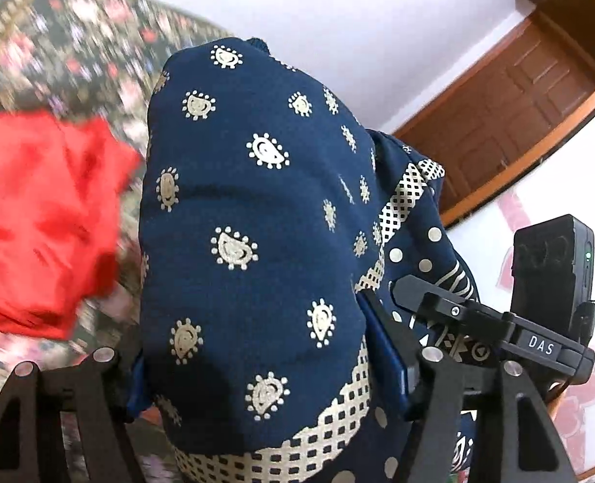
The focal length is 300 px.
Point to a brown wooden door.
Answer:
(525, 100)

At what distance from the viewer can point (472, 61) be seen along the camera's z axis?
1584mm

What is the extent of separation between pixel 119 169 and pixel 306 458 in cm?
27.2

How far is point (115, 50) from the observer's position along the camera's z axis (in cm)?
31.1

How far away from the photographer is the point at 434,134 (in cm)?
184.8

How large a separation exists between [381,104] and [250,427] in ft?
7.254

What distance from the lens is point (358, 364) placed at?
8.6 cm

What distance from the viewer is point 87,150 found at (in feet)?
0.657

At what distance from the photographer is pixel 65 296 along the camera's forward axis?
0.550ft

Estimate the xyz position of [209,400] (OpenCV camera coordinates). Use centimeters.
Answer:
(-2.2, 4.2, 6.7)

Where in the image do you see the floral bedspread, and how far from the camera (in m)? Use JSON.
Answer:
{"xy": [39, 51], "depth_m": 0.205}

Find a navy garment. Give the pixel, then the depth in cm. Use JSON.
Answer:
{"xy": [263, 245], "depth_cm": 7.8}

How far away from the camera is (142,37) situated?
1.179 ft

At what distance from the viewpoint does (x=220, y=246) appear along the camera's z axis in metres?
0.076

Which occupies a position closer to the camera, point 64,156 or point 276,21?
point 64,156

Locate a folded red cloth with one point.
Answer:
(10,216)

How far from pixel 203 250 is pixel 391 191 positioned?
138 mm

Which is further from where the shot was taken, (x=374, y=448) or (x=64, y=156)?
(x=64, y=156)

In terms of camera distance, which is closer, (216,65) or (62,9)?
(216,65)

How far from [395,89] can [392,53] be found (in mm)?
347

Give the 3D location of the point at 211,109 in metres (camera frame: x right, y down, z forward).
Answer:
(-0.026, -0.041, 0.083)
